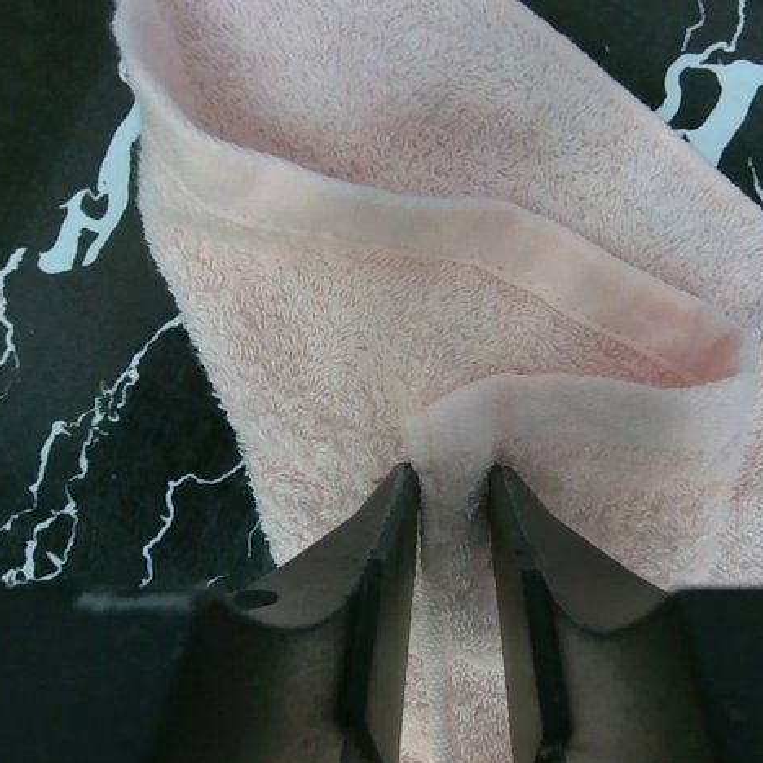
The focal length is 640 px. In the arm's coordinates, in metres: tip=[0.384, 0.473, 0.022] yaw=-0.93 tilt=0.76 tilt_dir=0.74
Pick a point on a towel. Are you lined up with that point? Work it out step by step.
Towel: at (441, 253)
Spot straight below the gripper: (452, 481)
Offset right in the picture ≈ -0.002 m
Offset up in the picture ≈ 0.051 m
Picture right, in the arm's axes = (cos(yaw), sin(yaw)) = (cos(-0.93), sin(-0.93)) = (0.598, -0.802)
Picture up, in the arm's axes = (-sin(yaw), cos(yaw)) = (0.802, 0.598)
Move = offset right × picture right + offset up × picture up = -0.002 × (0.598, -0.802) + 0.051 × (0.802, 0.598) = (0.040, 0.032) m
Goal = tip + move = (0.384, 0.473) + (0.040, 0.032) = (0.424, 0.505) m
Length of the move = √(0.040² + 0.032²) = 0.051 m
Lined up (within 0.02 m)? 0.051 ≥ 0.02, so no
